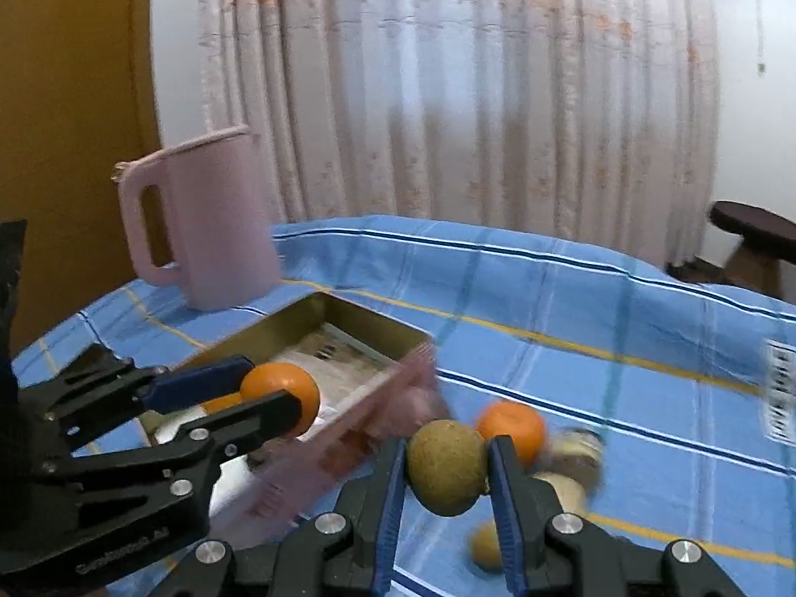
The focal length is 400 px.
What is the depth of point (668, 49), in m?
1.286
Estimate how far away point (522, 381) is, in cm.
30.5
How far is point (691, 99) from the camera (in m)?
1.496
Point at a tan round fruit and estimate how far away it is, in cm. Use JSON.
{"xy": [444, 452], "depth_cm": 10.7}
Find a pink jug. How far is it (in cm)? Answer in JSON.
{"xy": [209, 179], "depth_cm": 36.7}
